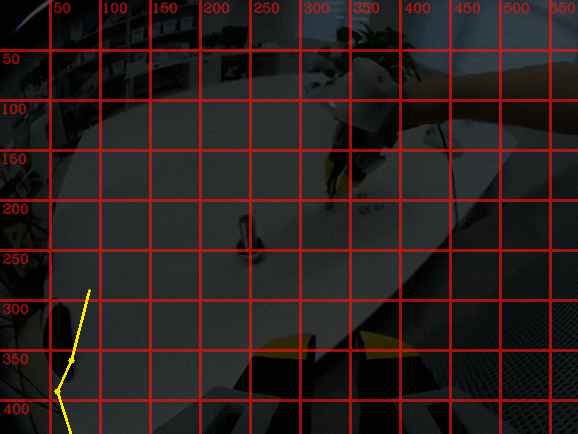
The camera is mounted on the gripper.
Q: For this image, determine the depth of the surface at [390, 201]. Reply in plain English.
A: It's about 42 centimetres away.
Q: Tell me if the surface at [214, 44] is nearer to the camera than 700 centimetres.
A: Yes
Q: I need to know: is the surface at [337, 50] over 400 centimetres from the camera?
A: No
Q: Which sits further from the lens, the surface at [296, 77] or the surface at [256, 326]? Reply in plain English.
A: The surface at [296, 77], I'd say.
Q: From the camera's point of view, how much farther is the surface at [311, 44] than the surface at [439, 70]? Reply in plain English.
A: That's about 131 centimetres.
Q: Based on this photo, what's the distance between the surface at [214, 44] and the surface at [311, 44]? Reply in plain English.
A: Estimated: 150 centimetres.
